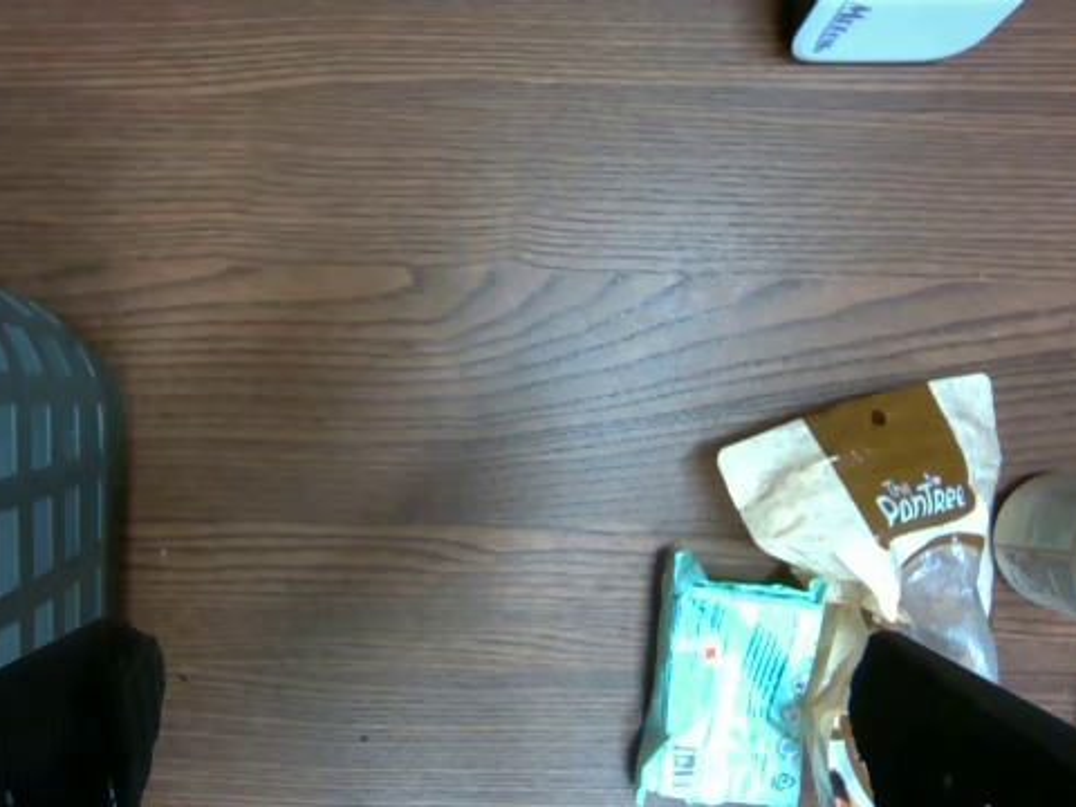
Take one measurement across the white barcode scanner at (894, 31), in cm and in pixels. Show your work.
Real size ~ 8.5 cm
Endpoints: (796, 31), (989, 31)
Size in the image = 989 - 796 = 193 px
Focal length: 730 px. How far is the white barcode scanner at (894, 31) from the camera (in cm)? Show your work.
Depth = focal length * real size / size in the image = 730 * 8.5 / 193 = 32.2 cm
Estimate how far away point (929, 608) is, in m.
0.321
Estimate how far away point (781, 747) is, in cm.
33.3
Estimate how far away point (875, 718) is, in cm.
9.0
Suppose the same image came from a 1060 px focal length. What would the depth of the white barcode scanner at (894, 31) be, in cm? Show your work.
Depth = focal length * real size / size in the image = 1060 * 8.5 / 193 = 46.7 cm
